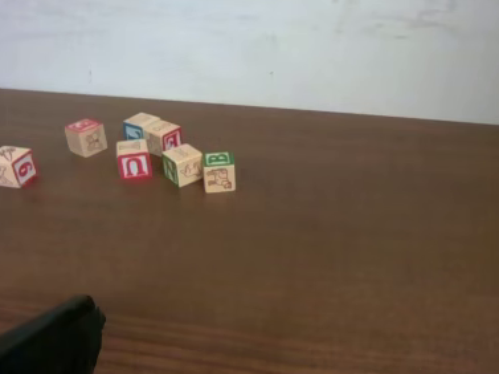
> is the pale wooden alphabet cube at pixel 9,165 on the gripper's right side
no
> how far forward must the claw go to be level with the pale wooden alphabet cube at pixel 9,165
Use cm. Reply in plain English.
That'd be 29 centimeters.
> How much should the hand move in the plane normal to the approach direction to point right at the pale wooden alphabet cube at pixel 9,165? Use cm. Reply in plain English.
The gripper should go 28 centimeters to the left and 10 centimeters down.
